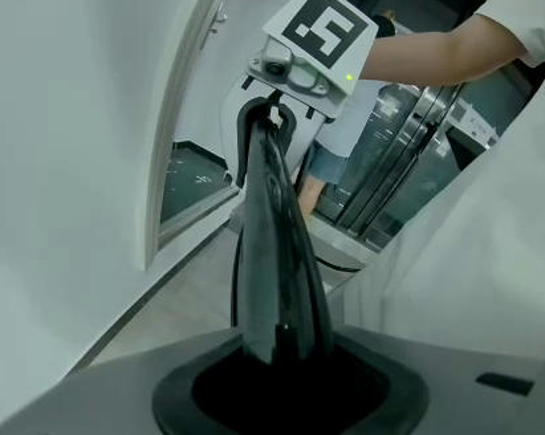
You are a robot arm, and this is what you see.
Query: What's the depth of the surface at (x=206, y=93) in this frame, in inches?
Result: 57.2 inches
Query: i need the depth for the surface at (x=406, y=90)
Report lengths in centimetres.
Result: 118.8 centimetres
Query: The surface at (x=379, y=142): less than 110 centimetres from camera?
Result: no
